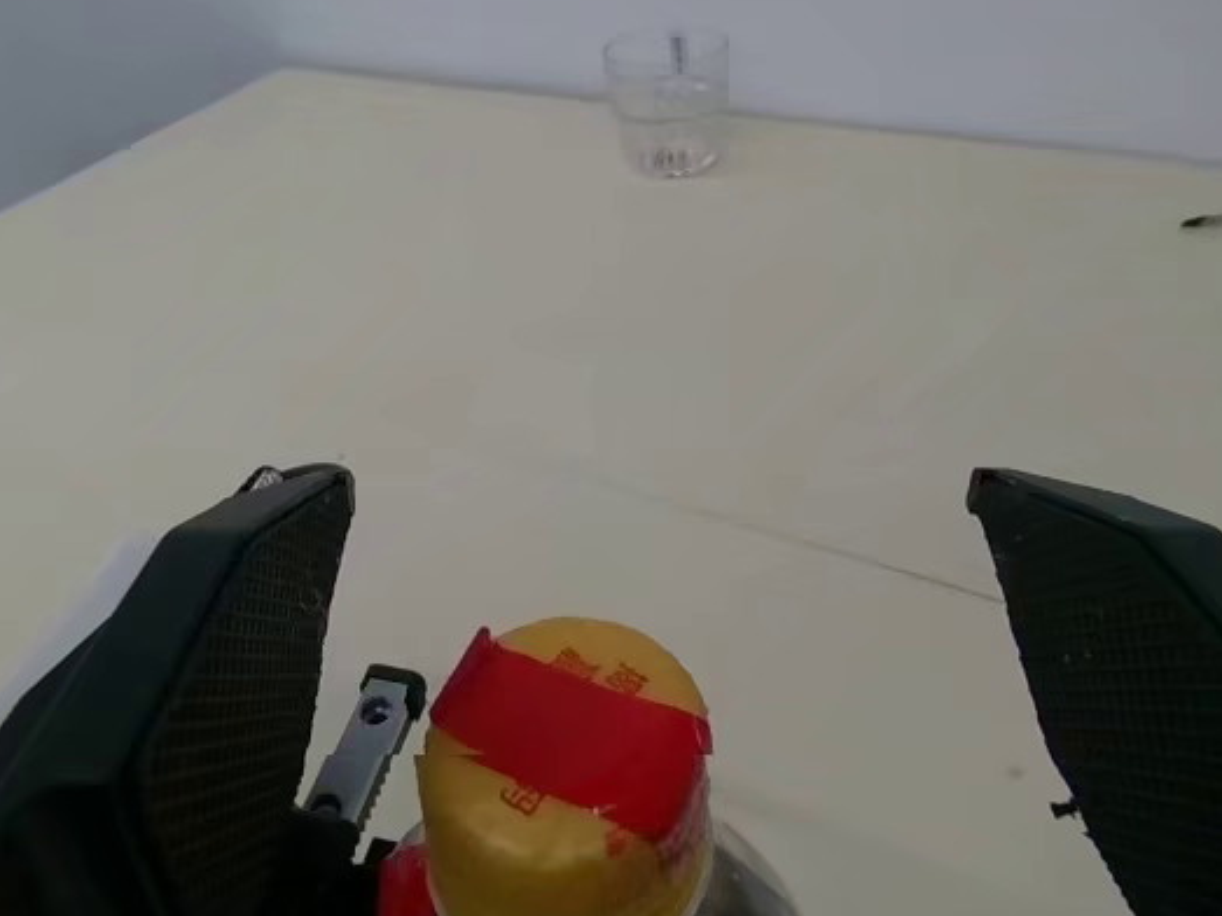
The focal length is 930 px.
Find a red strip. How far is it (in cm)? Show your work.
Position in the image: (608, 751)
Edge pixels: (544, 794), (593, 683)
Size in pixels = sqrt((593 - 544)**2 + (794 - 683)**2) = 121 px
Real size ~ 1.2 cm
Depth = focal length * real size / size in pixels = 930 * 1.2 / 121 = 9.2 cm
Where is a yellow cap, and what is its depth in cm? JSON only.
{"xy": [545, 884], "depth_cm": 8.3}
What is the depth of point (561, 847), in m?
0.084
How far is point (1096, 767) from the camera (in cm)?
8.0
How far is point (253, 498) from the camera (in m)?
0.088
